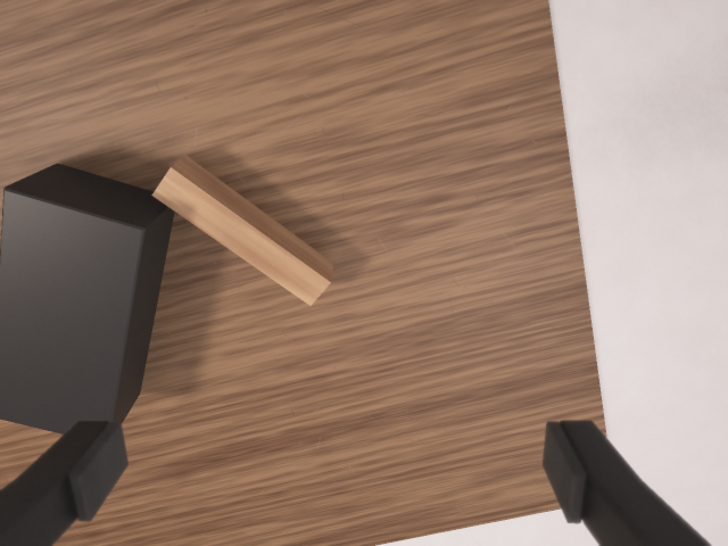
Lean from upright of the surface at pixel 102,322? 90°
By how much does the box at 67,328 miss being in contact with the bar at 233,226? 0.4 centimeters
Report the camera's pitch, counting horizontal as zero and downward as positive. 66°
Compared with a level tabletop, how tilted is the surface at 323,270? 89°
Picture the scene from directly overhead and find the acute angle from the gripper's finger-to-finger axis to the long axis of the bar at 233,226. 40°
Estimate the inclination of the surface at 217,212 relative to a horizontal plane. 0°
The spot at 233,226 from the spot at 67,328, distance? 8.3 centimeters
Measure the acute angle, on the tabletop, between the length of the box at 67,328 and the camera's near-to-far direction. 17°
